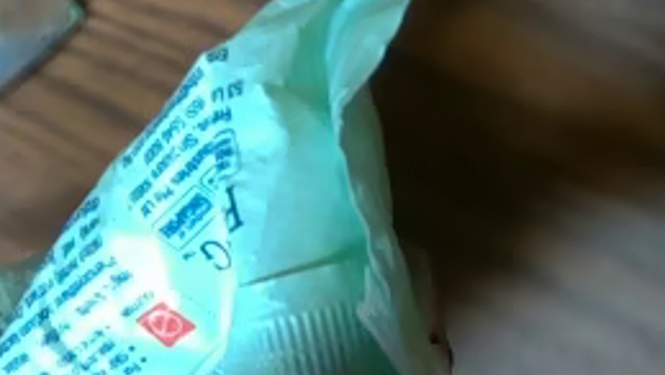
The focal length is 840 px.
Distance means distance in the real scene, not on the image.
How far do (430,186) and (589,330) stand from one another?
2.9 centimetres

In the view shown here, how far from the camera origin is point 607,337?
11.4 cm

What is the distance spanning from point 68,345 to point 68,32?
63mm

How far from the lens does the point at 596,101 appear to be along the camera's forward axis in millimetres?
100

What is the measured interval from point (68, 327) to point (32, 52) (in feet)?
0.186

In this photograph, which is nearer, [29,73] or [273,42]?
[273,42]

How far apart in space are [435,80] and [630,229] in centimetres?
3.1

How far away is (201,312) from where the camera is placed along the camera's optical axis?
3.49 inches

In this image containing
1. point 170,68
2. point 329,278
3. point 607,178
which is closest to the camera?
point 329,278

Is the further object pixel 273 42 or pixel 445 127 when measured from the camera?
pixel 445 127

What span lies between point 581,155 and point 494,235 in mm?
18

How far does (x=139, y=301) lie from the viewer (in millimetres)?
92

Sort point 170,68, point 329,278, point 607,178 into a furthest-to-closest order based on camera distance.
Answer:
point 170,68 > point 607,178 > point 329,278

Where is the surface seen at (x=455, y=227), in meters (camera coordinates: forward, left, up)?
(0.118, -0.017, -0.006)

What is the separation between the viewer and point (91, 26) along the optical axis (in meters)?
0.137

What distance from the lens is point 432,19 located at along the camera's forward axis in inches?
4.17

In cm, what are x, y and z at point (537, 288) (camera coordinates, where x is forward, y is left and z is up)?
(11.6, -2.8, -1.4)

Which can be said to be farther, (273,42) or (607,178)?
(607,178)

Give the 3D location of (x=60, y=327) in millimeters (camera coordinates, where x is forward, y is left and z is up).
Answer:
(98, 31, -16)

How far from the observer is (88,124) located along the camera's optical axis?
0.485ft

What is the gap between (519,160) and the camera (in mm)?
109

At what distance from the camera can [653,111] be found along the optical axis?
0.097 metres
